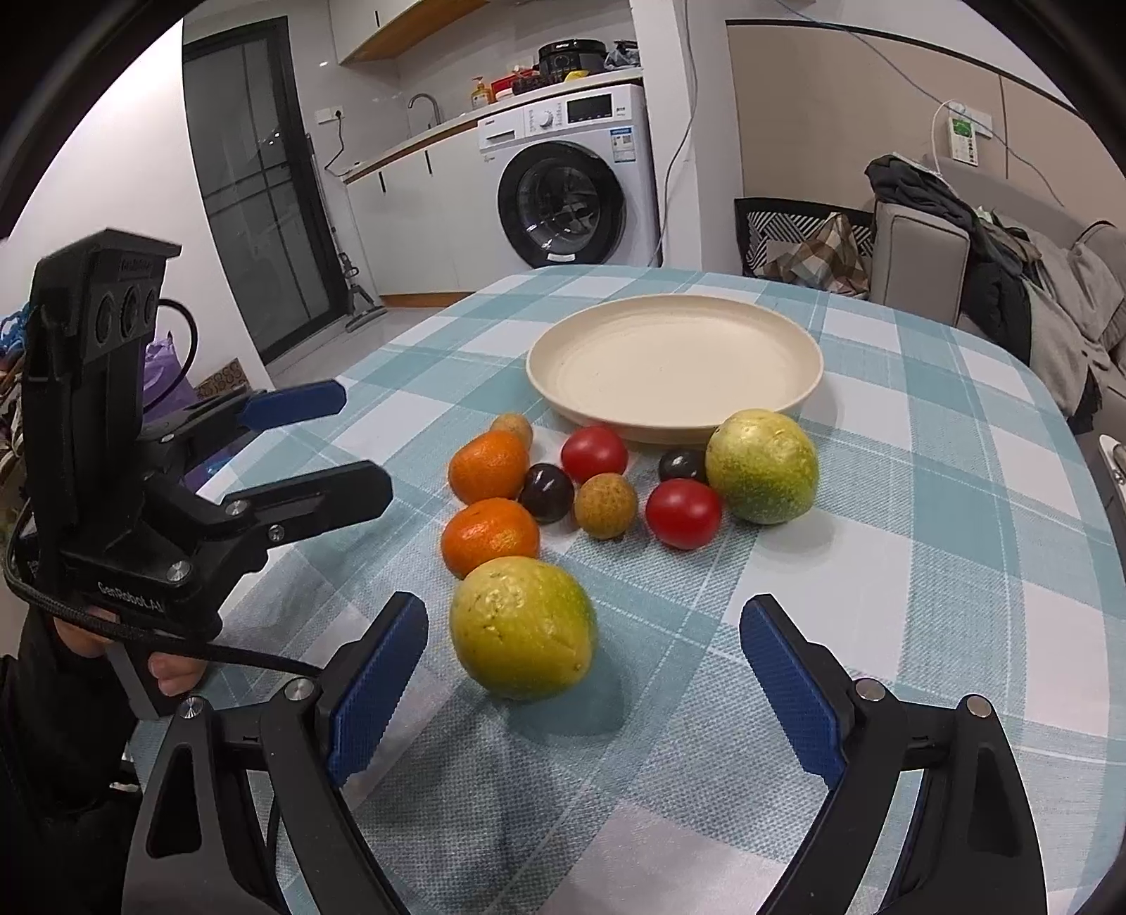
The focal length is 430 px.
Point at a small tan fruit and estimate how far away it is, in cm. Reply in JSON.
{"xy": [607, 500], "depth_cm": 17.6}
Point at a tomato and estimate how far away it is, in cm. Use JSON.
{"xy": [682, 509], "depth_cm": 16.5}
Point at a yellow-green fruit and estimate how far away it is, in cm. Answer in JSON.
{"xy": [521, 621], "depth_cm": 11.6}
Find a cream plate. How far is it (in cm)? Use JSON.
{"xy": [659, 369], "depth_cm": 28.7}
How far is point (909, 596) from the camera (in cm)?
14.0
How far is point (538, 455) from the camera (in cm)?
24.2
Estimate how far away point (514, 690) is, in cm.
11.7
